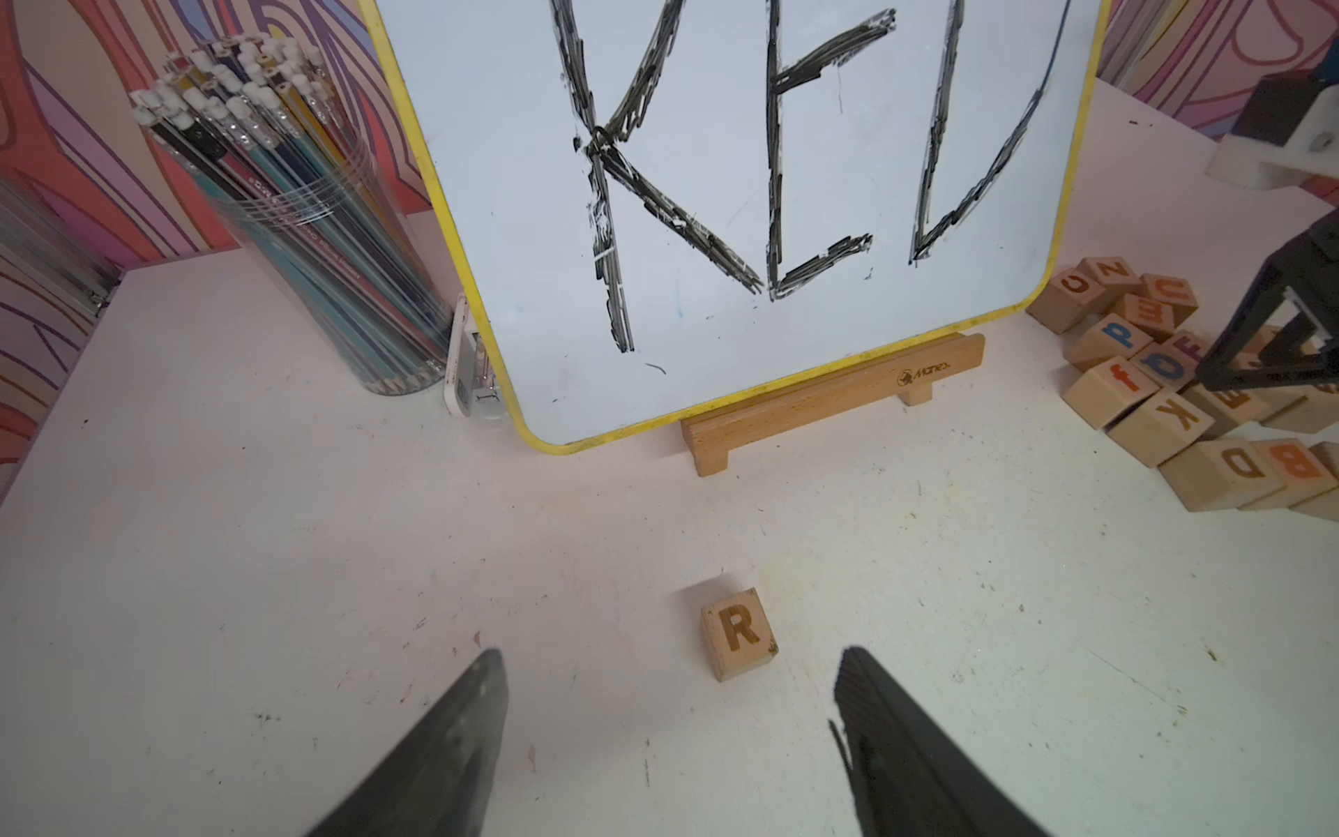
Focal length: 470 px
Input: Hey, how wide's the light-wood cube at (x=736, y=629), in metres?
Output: 0.030m
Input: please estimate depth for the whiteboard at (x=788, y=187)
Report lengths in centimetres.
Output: 23.0cm
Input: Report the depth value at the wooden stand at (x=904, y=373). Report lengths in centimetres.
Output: 27.4cm
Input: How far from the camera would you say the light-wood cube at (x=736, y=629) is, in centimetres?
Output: 22.5cm
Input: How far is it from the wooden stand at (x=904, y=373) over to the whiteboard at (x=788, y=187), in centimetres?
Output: 12.2cm
